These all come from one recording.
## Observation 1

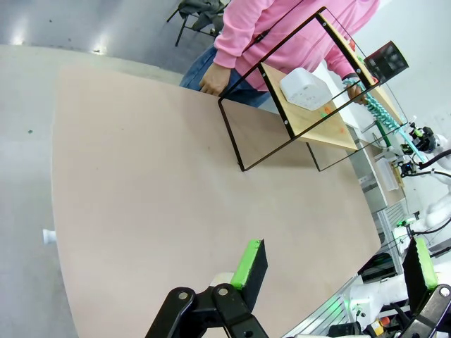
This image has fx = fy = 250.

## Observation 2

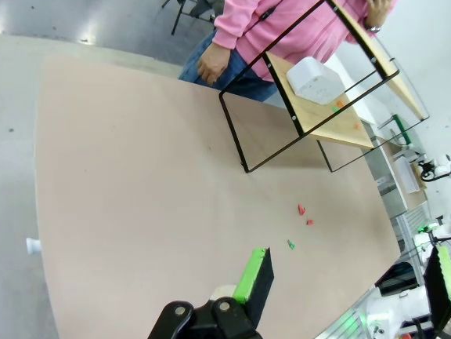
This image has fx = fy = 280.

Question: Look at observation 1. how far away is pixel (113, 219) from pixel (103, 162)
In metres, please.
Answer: 0.109

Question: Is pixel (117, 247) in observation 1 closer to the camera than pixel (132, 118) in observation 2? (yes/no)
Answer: Yes

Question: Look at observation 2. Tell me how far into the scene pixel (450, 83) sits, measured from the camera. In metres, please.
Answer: 1.796

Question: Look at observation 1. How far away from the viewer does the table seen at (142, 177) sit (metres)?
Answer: 0.487

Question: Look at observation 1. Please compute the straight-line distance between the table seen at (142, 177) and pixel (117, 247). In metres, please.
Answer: 0.163

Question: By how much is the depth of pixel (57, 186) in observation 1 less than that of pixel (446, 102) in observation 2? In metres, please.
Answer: 1.502

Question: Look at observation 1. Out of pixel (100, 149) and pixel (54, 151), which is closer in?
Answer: pixel (54, 151)

